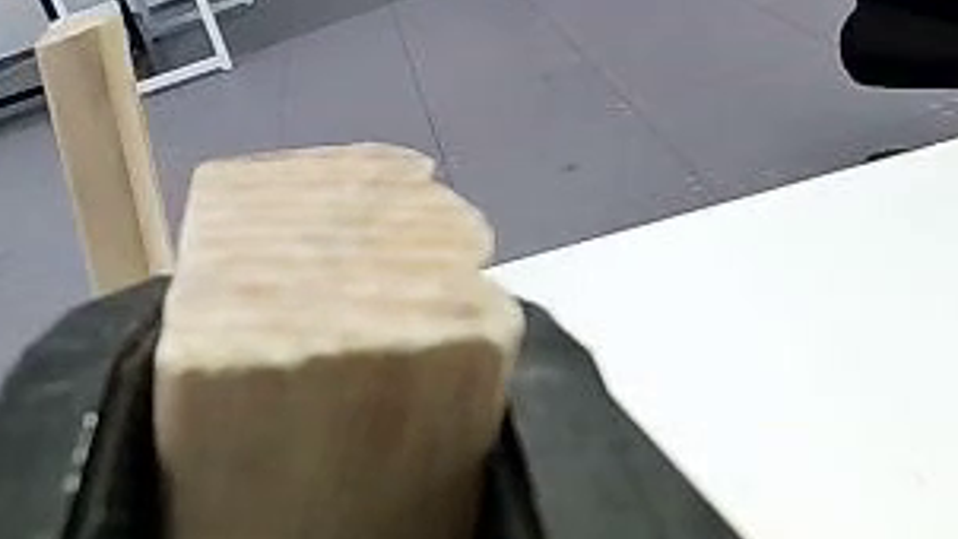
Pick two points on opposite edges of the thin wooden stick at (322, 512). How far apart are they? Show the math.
True size: about 2.2 cm
Endpoints: (169, 512), (474, 512)
Size in pixels = 474 - 169 = 305 px
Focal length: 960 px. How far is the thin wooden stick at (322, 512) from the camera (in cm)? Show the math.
Depth = focal length * true size / size in pixels = 960 * 2.2 / 305 = 6.9 cm
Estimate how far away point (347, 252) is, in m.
0.078
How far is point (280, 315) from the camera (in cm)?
7.0
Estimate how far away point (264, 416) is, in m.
0.067
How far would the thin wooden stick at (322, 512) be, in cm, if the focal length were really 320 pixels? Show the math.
Depth = focal length * true size / size in pixels = 320 * 2.2 / 305 = 2.3 cm
